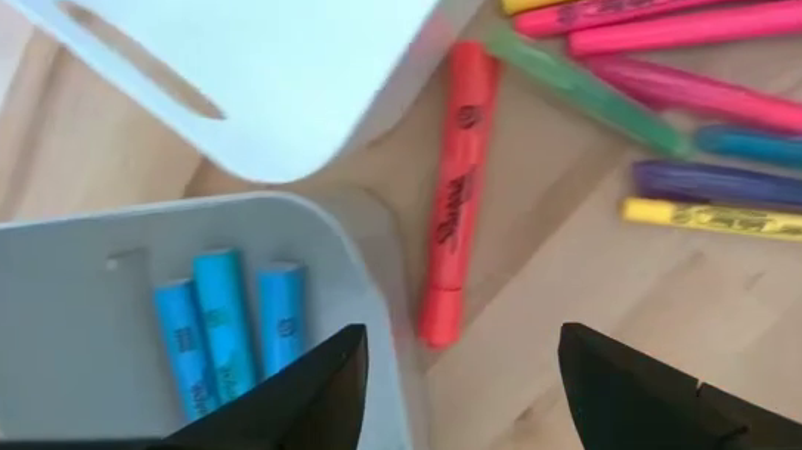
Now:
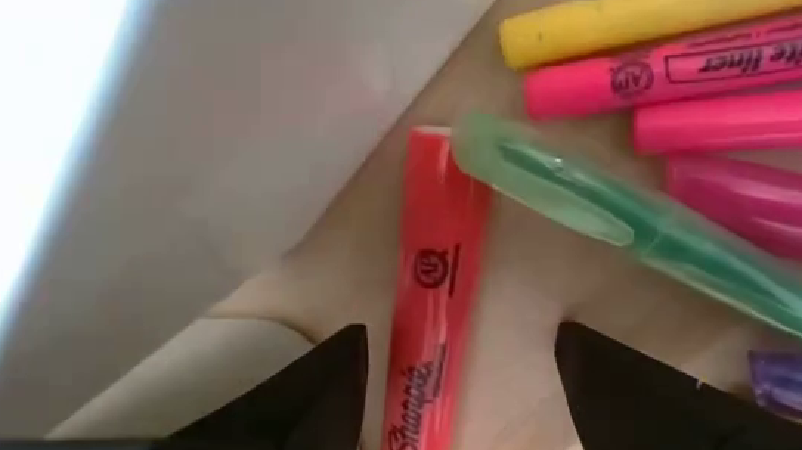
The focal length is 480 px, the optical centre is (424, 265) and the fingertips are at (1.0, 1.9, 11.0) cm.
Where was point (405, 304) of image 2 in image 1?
[450, 140]
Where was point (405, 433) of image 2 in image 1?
[448, 226]
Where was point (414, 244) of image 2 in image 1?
[458, 104]
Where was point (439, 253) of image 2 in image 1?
[472, 107]
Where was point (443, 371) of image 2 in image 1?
[472, 183]
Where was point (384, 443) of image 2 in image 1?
[433, 239]
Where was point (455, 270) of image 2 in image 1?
[479, 118]
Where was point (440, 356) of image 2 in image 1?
[471, 172]
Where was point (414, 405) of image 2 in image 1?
[454, 205]
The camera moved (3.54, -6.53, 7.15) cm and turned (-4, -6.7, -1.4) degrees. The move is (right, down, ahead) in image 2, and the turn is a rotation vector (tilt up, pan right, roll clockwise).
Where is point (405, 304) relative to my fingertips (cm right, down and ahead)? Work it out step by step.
Match in image 1: (450, 140)
Lens distortion: small
With the camera's turn undone = (450, 140) rotated by (4, 6.7, 1.4) degrees = (512, 103)
Parallax in y = 103 - 304 = -201 px
Pixels from centre = 103 - 265 = -162 px
Depth = (focal length * move down - pixels from centre * move ahead) / parallax = (480 * (-6.53) - (-162) * 7.15) / (-201) = (-3134.4 - (-1158.3)) / (-201) = -1976.1 / (-201) = 9.8 cm
Right of the camera = (x - centre x) * depth / focal length = (405 - 424) * 9.8 / 480 = -0.4 cm
Down from the camera = (y - centre y) * depth / focal length = (304 - 265) * 9.8 / 480 = 0.8 cm
From the fingertips = (right, down, depth) - fingertips = (-0.4, 0.8, 9.8) - (1.0, 1.9, 11.0) = (-1.4, -1.1, -1.2) cm
Between the fingers? maybe
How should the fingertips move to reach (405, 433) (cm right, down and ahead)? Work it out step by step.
Match in image 1: (448, 226)
Lens distortion: small
With the camera's turn undone = (448, 226) rotated by (4, 6.7, 1.4) degrees = (507, 193)
Parallax in y = 193 - 433 = -240 px
Pixels from centre = 193 - 265 = -72 px
Depth = (focal length * move down - pixels from centre * move ahead) / parallax = (480 * (-6.53) - (-72) * 7.15) / (-240) = (-3134.4 - (-514.8)) / (-240) = -2619.6 / (-240) = 10.9 cm
Right of the camera = (x - centre x) * depth / focal length = (405 - 424) * 10.9 / 480 = -0.4 cm
Down from the camera = (y - centre y) * depth / focal length = (433 - 265) * 10.9 / 480 = 3.8 cm
From the fingertips = (right, down, depth) - fingertips = (-0.4, 3.8, 10.9) - (1.0, 1.9, 11.0) = (-1.4, 1.9, -0.1) cm
Between the fingers? maybe
